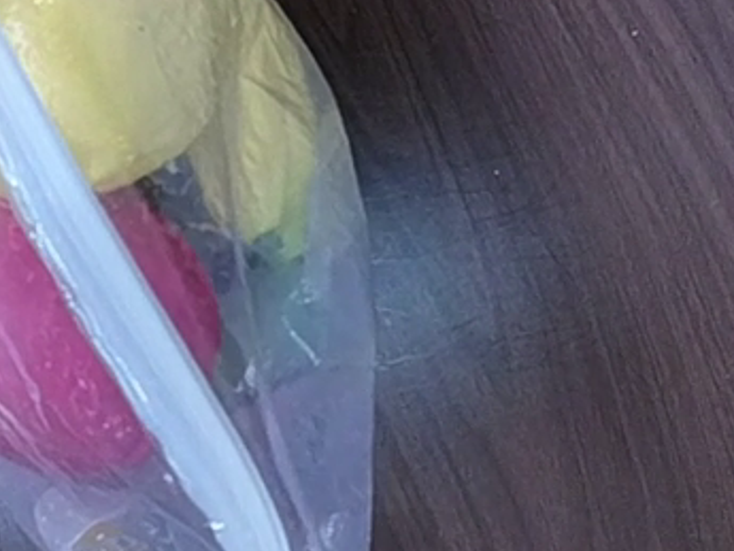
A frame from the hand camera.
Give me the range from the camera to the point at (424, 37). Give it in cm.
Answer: Estimated at 30.4 cm.
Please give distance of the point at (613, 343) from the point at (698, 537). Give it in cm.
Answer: Somewhere around 10.7 cm.
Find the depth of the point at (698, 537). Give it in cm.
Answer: I'd say 30.5 cm.
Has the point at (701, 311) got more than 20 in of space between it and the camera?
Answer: Nope.
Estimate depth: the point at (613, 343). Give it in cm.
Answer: 30.5 cm or so.
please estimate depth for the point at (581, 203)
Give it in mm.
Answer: It's roughly 307 mm from the lens.
